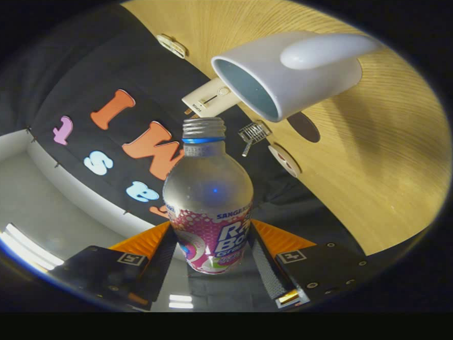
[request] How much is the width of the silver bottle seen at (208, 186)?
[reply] 6.0 cm
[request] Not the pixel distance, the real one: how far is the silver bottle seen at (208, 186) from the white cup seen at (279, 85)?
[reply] 8.5 cm
